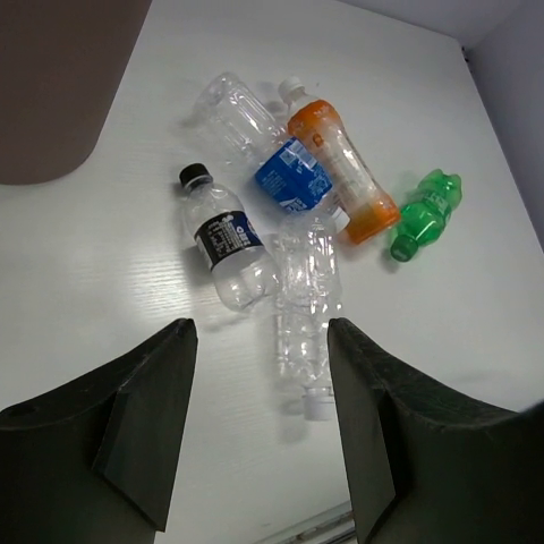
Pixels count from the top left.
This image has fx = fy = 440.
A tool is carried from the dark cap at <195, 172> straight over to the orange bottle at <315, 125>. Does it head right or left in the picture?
right
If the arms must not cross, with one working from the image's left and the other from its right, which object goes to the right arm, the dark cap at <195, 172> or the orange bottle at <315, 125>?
the orange bottle
